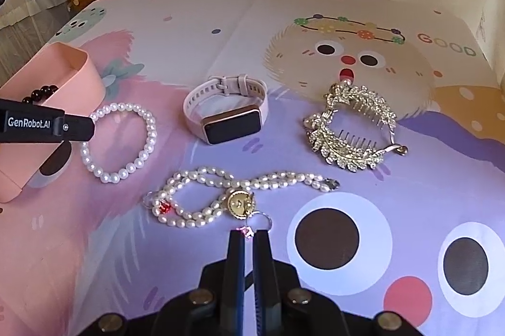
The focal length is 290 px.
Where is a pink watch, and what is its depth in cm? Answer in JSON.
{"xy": [244, 121], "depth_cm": 20.7}
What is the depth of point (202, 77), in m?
0.267
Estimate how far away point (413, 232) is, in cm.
16.3
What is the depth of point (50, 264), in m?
0.175
